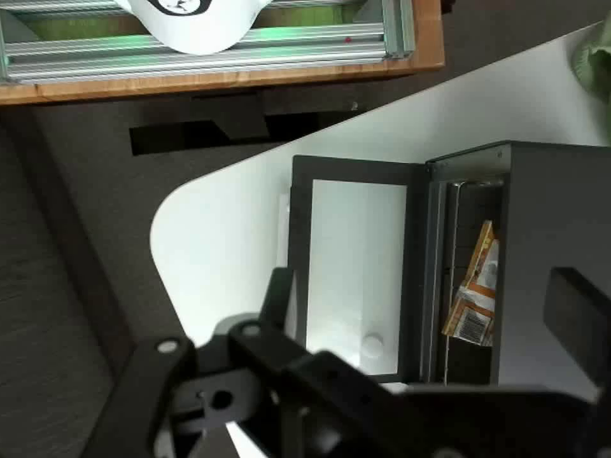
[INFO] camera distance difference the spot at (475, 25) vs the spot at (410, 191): 31.0 inches
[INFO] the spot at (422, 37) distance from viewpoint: 23.5 inches
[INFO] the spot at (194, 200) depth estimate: 23.6 inches
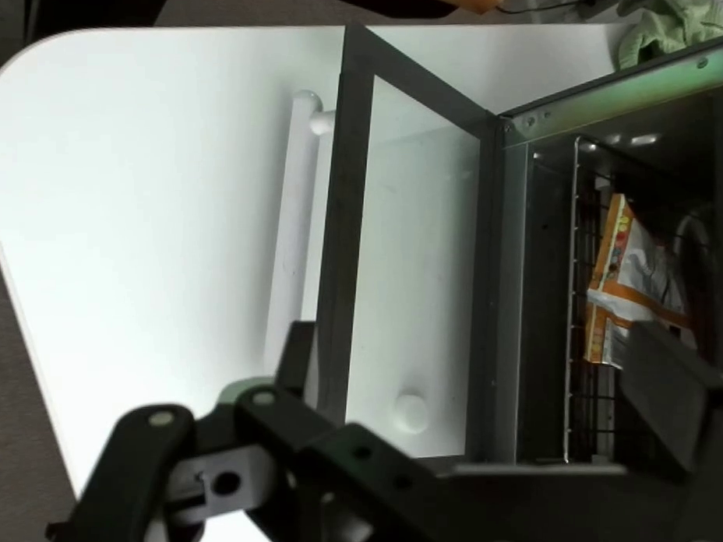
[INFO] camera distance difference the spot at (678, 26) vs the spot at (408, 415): 8.9 inches
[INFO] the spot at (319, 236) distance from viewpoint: 13.9 inches
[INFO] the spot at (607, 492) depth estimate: 3.6 inches
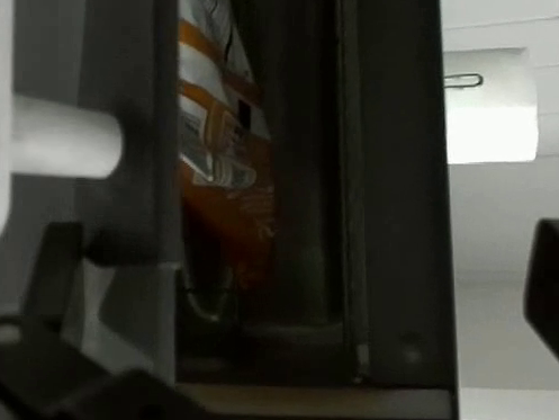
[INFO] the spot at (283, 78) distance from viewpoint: 19.1 inches
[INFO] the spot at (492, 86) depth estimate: 33.4 inches
